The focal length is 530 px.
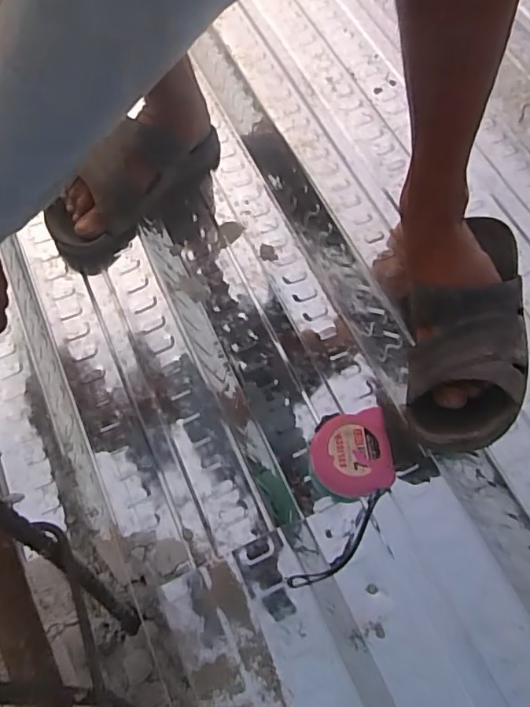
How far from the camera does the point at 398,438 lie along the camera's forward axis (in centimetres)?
56.2

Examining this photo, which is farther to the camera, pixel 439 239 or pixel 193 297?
pixel 193 297

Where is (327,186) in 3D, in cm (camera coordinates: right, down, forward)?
(7.4, -19.6, 62.1)

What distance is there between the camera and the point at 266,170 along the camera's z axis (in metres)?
0.687

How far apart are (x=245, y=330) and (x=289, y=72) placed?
0.369m

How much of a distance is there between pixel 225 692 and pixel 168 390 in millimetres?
265

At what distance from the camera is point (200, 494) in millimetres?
487

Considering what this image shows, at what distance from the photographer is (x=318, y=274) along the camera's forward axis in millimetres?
631

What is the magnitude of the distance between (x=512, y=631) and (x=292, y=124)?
0.605m

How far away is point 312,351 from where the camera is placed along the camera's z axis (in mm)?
588

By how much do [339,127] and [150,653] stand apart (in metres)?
0.614

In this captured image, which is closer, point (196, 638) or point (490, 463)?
point (196, 638)

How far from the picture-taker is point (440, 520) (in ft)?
1.715

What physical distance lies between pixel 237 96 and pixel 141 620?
63.5cm

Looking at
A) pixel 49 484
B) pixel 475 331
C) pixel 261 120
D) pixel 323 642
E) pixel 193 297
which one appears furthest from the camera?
pixel 261 120

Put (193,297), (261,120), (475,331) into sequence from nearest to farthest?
1. (475,331)
2. (193,297)
3. (261,120)

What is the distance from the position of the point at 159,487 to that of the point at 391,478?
0.725ft

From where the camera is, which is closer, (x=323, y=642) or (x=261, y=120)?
(x=323, y=642)

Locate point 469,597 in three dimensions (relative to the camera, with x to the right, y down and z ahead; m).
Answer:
(0.191, 0.227, 0.493)

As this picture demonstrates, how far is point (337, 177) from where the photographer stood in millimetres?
635

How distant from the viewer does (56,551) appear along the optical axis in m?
0.361

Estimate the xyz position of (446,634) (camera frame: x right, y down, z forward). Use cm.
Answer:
(16.6, 25.8, 48.5)

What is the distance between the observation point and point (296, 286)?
0.622 m
